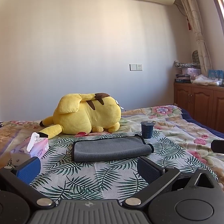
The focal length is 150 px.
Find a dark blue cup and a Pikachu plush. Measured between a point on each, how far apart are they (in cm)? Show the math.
Dark blue cup: pixel (147, 129), depth ≈ 62.9 cm
Pikachu plush: pixel (88, 114), depth ≈ 80.5 cm
Gap in the image plane ≈ 27.1 cm
Depth gap = 80.5 - 62.9 = 17.6 cm
Straight-line distance = √(gap in the image plane² + depth gap²) = √(27.1² + 17.6²) = 32.3 cm
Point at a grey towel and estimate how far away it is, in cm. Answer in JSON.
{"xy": [111, 148], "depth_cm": 54.6}
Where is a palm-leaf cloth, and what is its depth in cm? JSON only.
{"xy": [88, 177], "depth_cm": 40.3}
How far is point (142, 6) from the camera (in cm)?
148.0
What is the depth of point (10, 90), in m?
1.690
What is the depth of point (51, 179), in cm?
38.4
